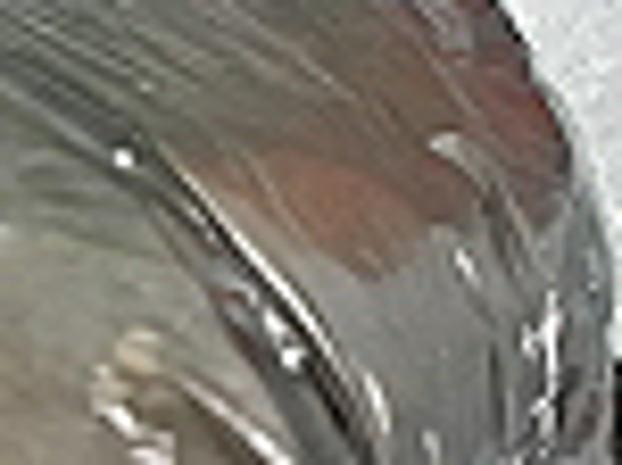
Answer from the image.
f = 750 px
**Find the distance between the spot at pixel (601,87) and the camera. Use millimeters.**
Roughly 575 millimeters.

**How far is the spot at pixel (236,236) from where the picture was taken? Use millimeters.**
Roughly 125 millimeters.

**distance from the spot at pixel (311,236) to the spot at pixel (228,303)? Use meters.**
Roughly 0.020 meters.

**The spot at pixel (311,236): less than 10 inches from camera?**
Yes.

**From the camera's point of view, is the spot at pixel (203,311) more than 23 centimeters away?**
No.

